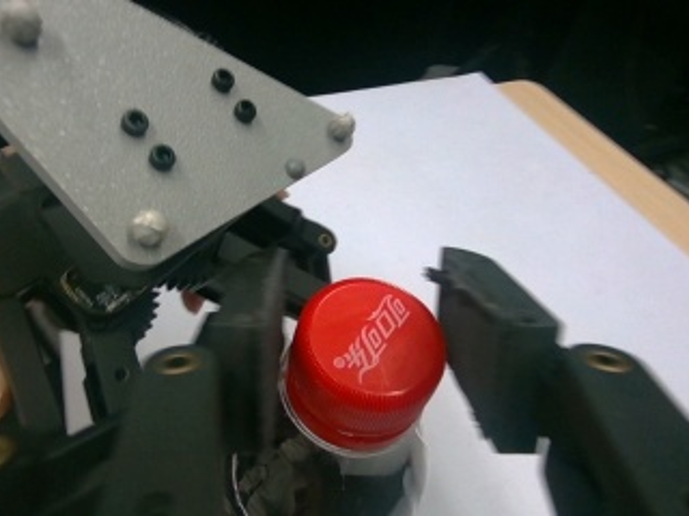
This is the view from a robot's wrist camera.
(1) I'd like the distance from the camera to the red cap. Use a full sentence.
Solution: The camera depth at the red cap is 3.3 in.
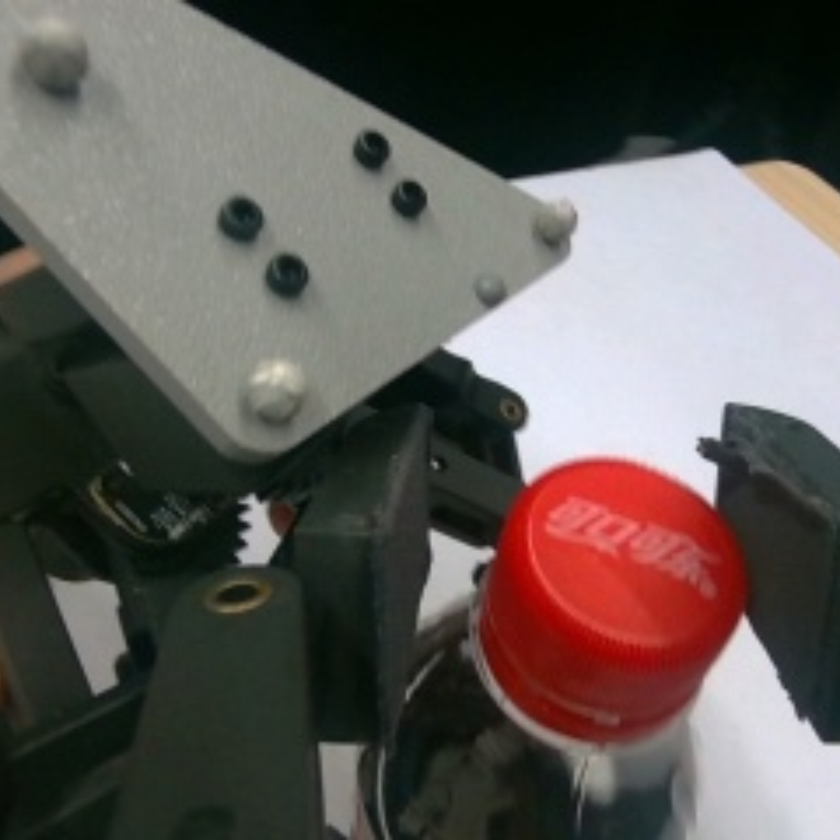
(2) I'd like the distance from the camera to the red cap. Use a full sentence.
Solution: The camera depth at the red cap is 3.9 in.
